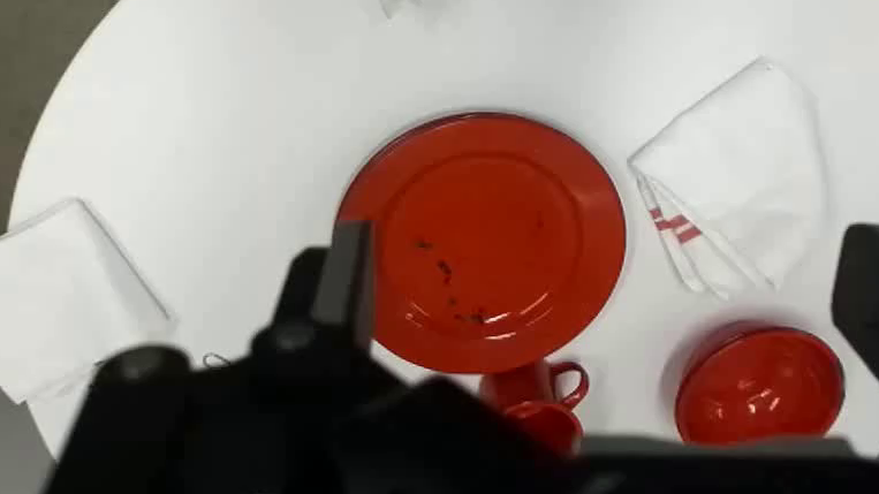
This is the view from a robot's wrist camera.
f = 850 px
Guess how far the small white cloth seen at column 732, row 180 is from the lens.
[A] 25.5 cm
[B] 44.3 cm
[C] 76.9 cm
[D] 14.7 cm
C
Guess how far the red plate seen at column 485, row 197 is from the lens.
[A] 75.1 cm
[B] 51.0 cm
A
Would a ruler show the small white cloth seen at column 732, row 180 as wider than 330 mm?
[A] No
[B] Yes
A
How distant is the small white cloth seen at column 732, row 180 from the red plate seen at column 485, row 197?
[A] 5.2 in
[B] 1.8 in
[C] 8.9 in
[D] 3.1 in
C
